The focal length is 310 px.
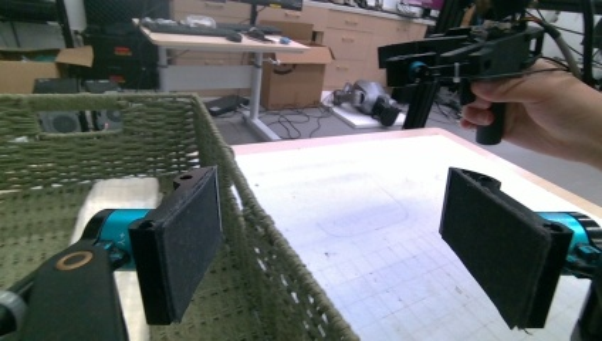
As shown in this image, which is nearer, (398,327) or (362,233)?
(398,327)

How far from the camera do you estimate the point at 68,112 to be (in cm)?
130.9

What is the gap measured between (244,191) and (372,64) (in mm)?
3319

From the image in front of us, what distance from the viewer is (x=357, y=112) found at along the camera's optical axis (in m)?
2.728

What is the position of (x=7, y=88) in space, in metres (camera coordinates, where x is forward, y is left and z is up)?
(1.891, 1.811, 0.505)

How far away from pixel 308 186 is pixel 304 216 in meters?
0.074

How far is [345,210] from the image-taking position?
427 mm

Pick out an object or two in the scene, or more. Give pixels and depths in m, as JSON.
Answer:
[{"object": "basket wall", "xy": [263, 240], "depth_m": 0.206}, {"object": "cloth", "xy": [121, 195], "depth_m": 0.335}]

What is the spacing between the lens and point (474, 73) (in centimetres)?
23.1

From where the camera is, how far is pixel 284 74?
2.470m

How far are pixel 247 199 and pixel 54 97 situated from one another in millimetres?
267

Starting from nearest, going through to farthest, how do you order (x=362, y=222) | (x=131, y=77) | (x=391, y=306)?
(x=391, y=306), (x=362, y=222), (x=131, y=77)

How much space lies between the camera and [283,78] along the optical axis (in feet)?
8.150

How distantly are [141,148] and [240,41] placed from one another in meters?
1.277

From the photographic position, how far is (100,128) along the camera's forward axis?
4.912 feet

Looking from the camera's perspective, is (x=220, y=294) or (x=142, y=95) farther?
(x=142, y=95)

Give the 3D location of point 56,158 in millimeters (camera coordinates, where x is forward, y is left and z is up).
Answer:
(355, 285, 14)

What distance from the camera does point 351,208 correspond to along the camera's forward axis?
0.435 meters
